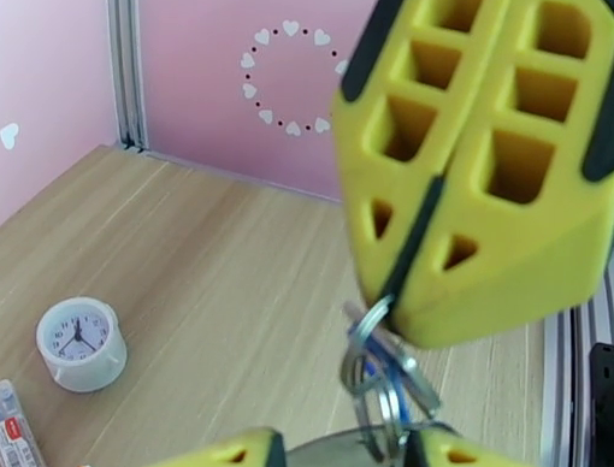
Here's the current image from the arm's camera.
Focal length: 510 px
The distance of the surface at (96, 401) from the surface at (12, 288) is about 20.2 cm.
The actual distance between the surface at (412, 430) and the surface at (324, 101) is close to 64.2 cm.
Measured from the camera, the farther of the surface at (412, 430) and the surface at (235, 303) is the surface at (235, 303).
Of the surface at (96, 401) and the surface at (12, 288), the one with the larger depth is the surface at (12, 288).
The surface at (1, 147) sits 57.9 cm from the camera.
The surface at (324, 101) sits 69.1 cm from the camera.
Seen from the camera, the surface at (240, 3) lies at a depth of 64.9 cm.
